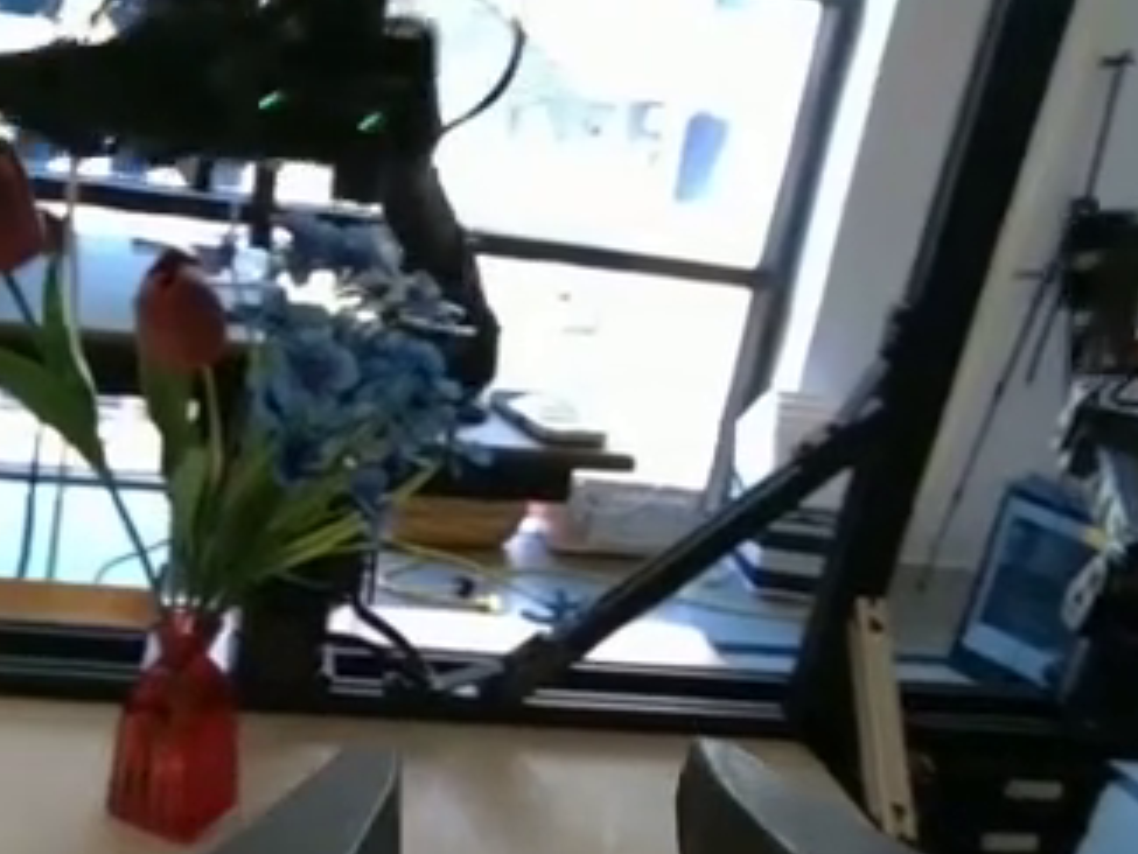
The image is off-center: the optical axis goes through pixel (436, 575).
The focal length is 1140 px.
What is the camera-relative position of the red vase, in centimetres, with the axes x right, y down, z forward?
(-12.8, 8.0, 55.9)
